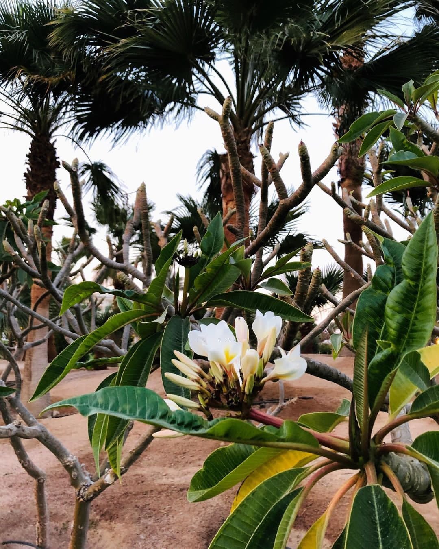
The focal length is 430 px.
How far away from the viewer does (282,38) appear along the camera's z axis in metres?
4.36

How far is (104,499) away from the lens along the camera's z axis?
9.23 feet

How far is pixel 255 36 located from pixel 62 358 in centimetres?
409

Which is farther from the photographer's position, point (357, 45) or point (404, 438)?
point (357, 45)

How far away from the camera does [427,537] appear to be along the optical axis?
0.61m

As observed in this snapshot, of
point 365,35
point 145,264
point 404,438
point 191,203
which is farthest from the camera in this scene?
point 191,203

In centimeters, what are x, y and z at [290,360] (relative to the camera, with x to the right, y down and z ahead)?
(9, 11, 57)

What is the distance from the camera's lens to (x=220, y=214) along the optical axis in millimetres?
1132

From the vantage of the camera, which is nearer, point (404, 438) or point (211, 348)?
point (211, 348)

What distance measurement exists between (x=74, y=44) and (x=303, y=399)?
511 cm

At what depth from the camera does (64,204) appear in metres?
1.62

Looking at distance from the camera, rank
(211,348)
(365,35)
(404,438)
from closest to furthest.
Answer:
1. (211,348)
2. (404,438)
3. (365,35)

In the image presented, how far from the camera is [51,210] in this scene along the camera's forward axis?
5578 mm

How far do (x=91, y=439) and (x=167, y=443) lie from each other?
3.43 m

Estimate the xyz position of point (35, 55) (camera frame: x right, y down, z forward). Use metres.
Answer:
(-2.31, -2.76, 5.39)

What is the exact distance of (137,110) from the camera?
5.83 m

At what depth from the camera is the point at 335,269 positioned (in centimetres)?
795

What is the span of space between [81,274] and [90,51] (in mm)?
2988

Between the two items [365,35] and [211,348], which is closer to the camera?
[211,348]

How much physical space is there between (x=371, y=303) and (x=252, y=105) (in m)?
4.42

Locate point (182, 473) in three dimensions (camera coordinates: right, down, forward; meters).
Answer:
(-0.29, 1.56, 3.36)

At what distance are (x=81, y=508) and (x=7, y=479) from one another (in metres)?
1.58

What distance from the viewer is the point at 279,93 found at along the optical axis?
5094 mm
